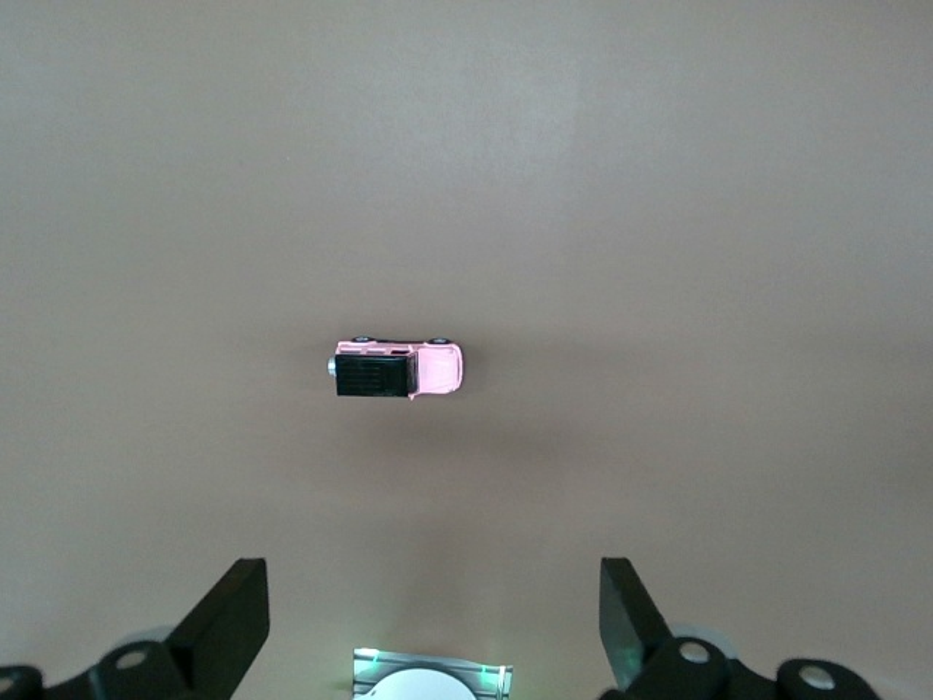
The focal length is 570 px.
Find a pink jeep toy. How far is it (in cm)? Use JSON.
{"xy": [368, 365], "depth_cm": 54.3}
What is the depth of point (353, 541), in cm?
65.4
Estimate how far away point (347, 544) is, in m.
0.66
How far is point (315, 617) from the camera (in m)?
0.69
